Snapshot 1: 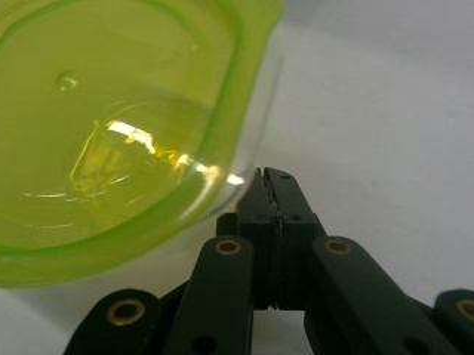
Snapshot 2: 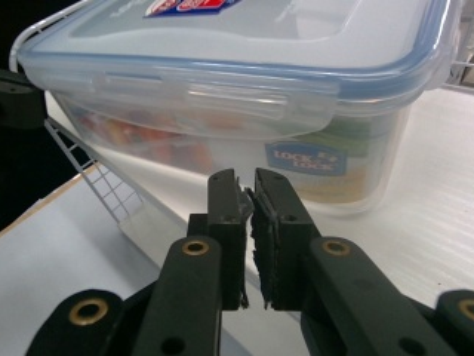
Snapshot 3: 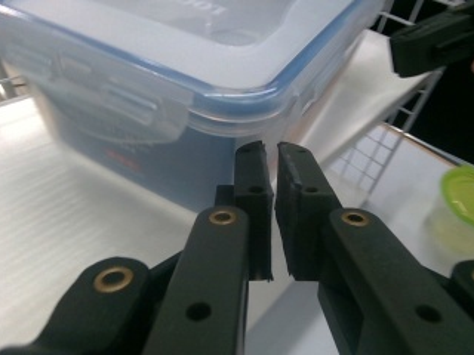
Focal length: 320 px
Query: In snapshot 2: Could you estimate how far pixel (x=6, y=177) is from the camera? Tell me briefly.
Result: 110.6 centimeters from the camera.
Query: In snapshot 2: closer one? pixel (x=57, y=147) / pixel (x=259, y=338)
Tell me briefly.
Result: Pixel (x=259, y=338), it seems.
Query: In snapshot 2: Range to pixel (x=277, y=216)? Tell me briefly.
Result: Estimated at 7.9 centimeters.
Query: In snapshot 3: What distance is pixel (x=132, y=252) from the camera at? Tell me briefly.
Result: It's 33.3 centimeters away.
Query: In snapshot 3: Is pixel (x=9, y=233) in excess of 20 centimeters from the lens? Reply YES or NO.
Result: YES
